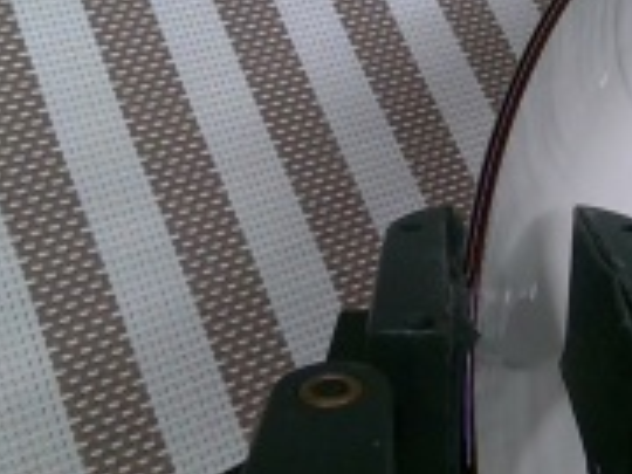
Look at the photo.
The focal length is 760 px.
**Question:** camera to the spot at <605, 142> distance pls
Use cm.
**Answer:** 11.1 cm

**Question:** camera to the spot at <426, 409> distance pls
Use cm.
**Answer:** 7.4 cm

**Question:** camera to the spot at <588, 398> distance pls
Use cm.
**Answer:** 8.2 cm

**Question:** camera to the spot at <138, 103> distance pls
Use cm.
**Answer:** 14.3 cm

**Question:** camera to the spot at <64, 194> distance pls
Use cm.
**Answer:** 13.5 cm

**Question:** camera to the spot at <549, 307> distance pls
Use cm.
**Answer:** 10.4 cm

